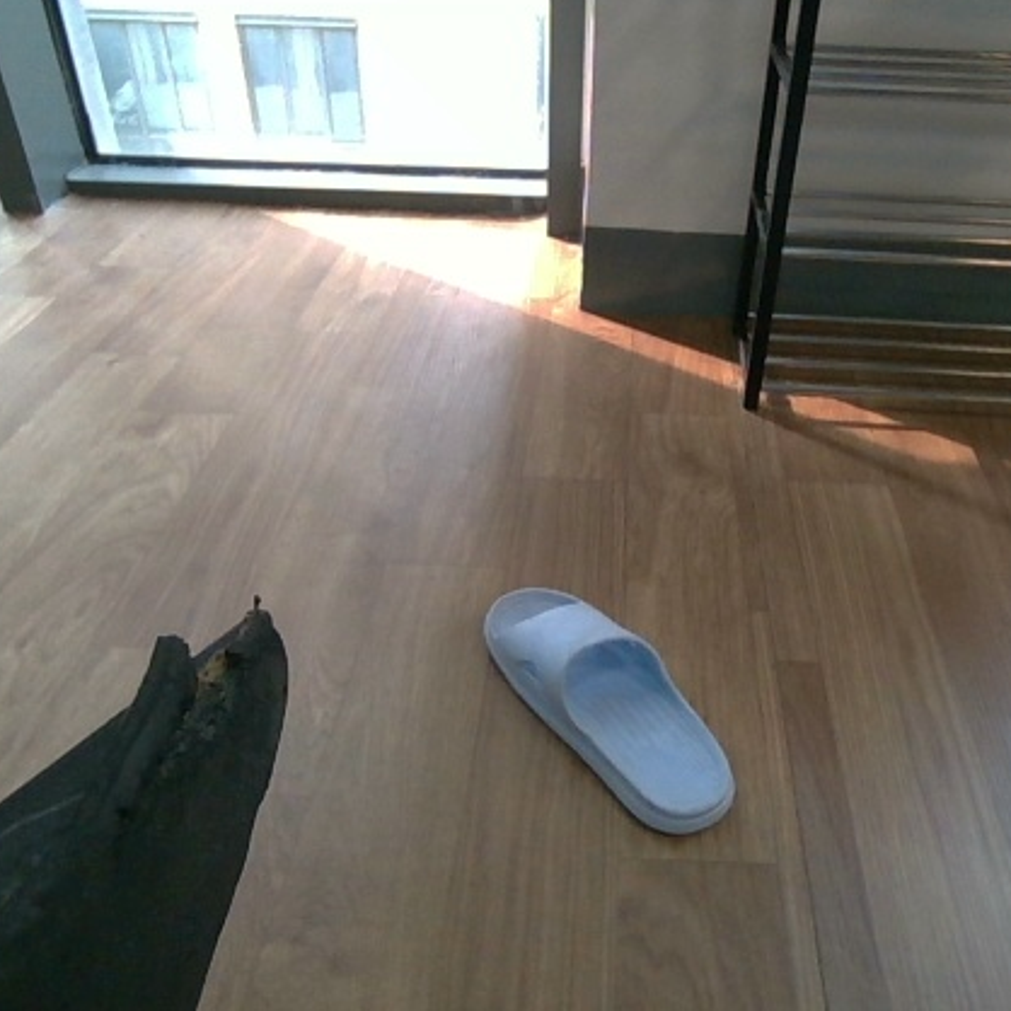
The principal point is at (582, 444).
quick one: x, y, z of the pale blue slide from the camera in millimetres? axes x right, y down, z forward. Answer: (11, 176, 712)
